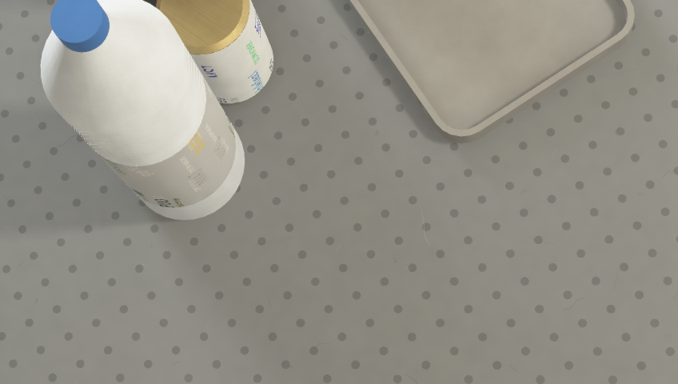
**Question:** Where along the depth axis is pixel (266, 122), counting from the camera, in inches? No need to be exact.
**Answer:** 46 inches

**Question:** am i right that the bottle @ (141, 105) is further from camera than pixel (365, 26)
Yes or no?
**Answer:** No

**Question:** what is distance of the can @ (224, 44) to the camera
Report lengths in inches. No need to be exact.
**Answer:** 41 inches

**Question:** Pixel (80, 150) or pixel (45, 83), farther from camera?
**Answer:** Pixel (80, 150)

**Question:** Pixel (261, 356) is how far from the camera, in inches? No need to be exact.
**Answer:** 44 inches

**Question:** Using depth, how far is the bottle @ (141, 105) from pixel (365, 26), in inches? No need to be exact.
**Answer:** 12 inches

**Question:** dist the can @ (224, 44) to pixel (80, 150), in inches? No need to be exact.
**Answer:** 7 inches

